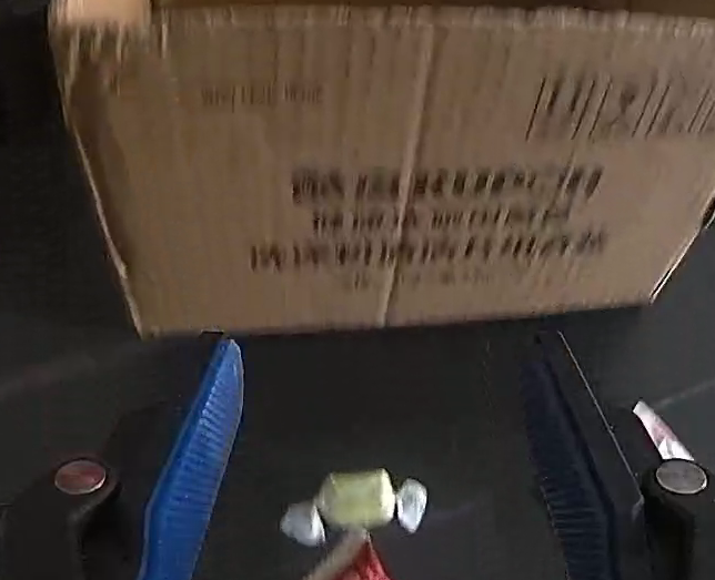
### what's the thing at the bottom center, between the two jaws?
It's a pale green candy in a wrapper with twisted ends.

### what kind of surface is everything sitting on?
A dark, nearly black surface

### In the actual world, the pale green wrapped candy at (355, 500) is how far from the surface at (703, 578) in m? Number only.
0.183

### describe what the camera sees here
A gripper with blue ridged fingers is over a dark surface with a pale green wrapped candy between them, a bit of something red at the bottom edge, and a cardboard box with dark printing behind.

